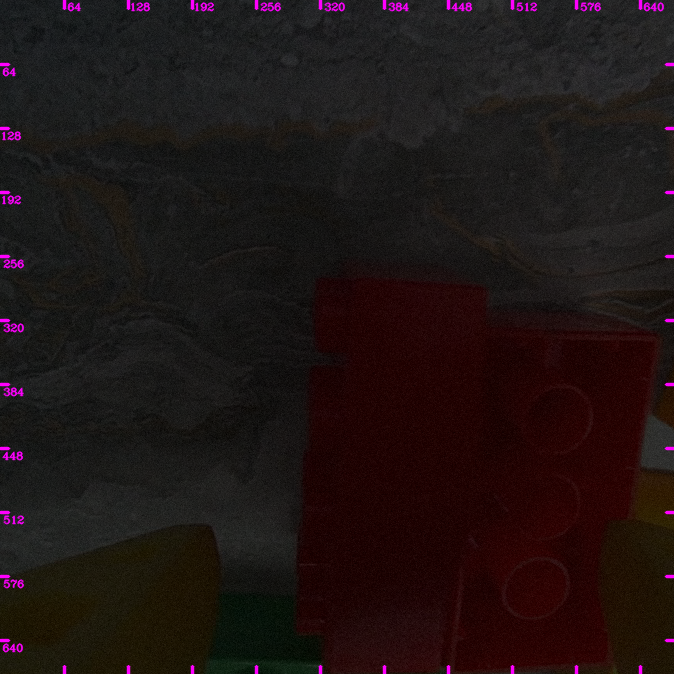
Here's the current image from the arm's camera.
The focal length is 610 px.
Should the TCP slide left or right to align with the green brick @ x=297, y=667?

left

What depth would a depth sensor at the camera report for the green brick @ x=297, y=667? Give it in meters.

0.109 metres

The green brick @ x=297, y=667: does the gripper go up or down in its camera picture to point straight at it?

down

